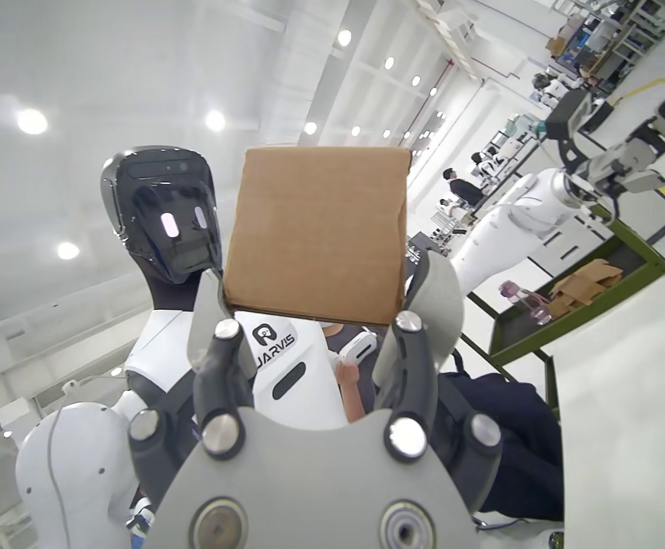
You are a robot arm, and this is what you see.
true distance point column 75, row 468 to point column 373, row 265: 37cm
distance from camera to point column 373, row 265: 10cm
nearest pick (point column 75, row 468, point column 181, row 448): point column 181, row 448
